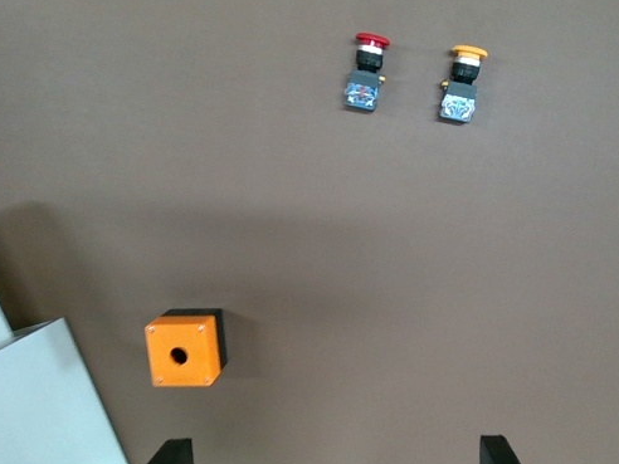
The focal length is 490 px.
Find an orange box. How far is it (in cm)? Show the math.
Position in the image: (186, 348)
Edges: (147, 353), (221, 347)
Apparent size = sqrt((221 - 147)**2 + (353 - 347)**2) = 74 px
Physical size ~ 8.4 cm
Depth = focal length * physical size / apparent size = 490 * 8.4 / 74 = 55.6 cm
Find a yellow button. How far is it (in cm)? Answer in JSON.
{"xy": [463, 84], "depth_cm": 52.8}
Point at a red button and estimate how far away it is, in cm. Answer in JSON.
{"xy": [366, 74], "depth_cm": 52.7}
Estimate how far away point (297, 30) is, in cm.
54.5
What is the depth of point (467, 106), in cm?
53.1
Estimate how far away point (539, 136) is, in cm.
56.2
